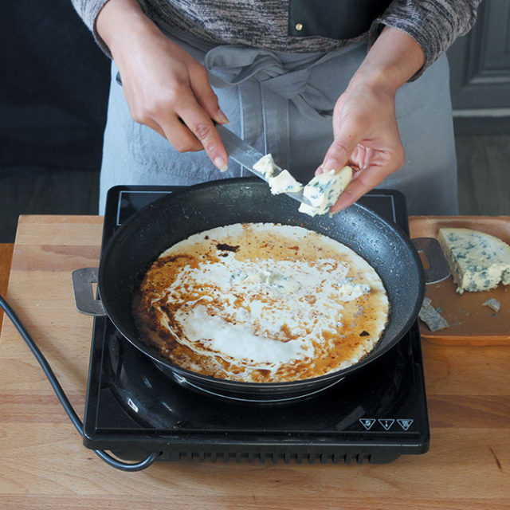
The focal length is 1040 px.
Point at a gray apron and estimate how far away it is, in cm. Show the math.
Position in the image: (291, 124)
Endpoints: (107, 122), (451, 127)
Size in pixels = √((451 - 107)² + (127 - 122)²) = 344 px
Actual size ≈ 36.4 cm
Distance = focal length × actual size / size in pixels = 1040 × 36.4 / 344 = 110.0 cm
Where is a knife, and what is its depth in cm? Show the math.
Position in the image: (243, 154)
Endpoints: (117, 72), (310, 203)
Size in pixels = √((310 - 117)² + (203 - 72)²) = 233 px
Actual size ≈ 21.1 cm
Distance = focal length × actual size / size in pixels = 1040 × 21.1 / 233 = 94.2 cm
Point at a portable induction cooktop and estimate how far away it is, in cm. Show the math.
Position in the image: (251, 427)
Endpoints: (88, 379), (425, 410)
Size in pixels = √((425 - 88)² + (410 - 379)²) = 338 px
Actual size ≈ 27.0 cm
Distance = focal length × actual size / size in pixels = 1040 × 27.0 / 338 = 83.1 cm
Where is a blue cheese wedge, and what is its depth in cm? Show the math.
Position in the image: (325, 190)
Endpoints: (300, 212), (350, 166)
Size in pixels = √((350 - 300)² + (212 - 166)²) = 68 px
Actual size ≈ 5.7 cm
Distance = focal length × actual size / size in pixels = 1040 × 5.7 / 68 = 87.2 cm
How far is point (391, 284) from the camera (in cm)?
93.8
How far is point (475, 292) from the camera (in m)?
0.975
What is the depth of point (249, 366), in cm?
86.1
